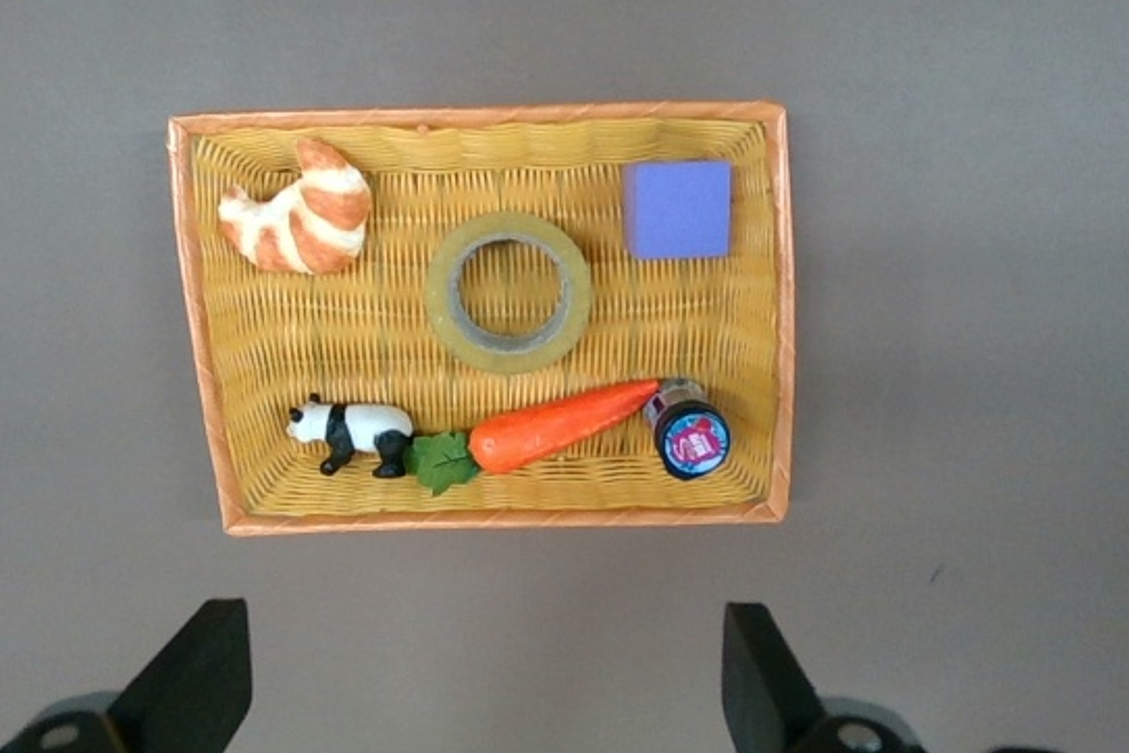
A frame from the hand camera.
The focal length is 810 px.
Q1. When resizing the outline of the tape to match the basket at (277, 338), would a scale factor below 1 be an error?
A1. yes

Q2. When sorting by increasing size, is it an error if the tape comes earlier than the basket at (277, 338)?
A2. no

